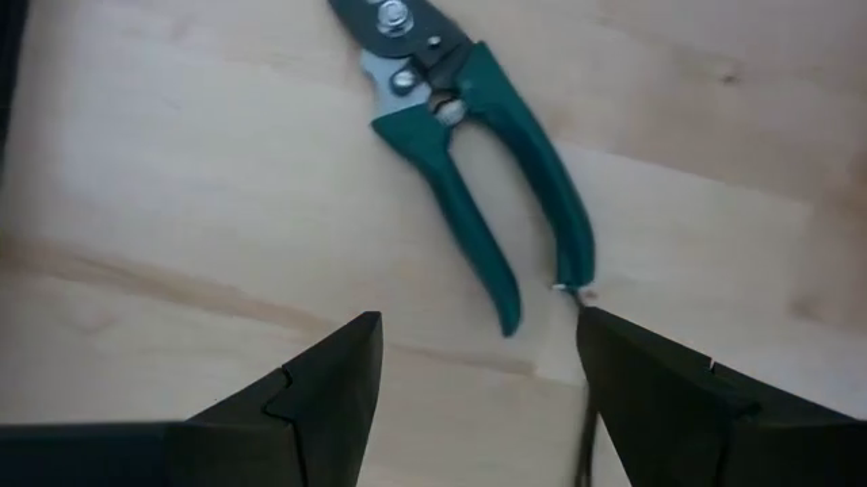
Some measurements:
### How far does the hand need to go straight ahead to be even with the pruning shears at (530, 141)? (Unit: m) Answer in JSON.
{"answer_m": 0.064}

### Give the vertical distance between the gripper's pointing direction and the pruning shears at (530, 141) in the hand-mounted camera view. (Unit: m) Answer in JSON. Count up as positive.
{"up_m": 0.038}

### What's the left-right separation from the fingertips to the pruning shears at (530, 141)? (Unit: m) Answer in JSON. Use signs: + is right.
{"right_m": 0.023}

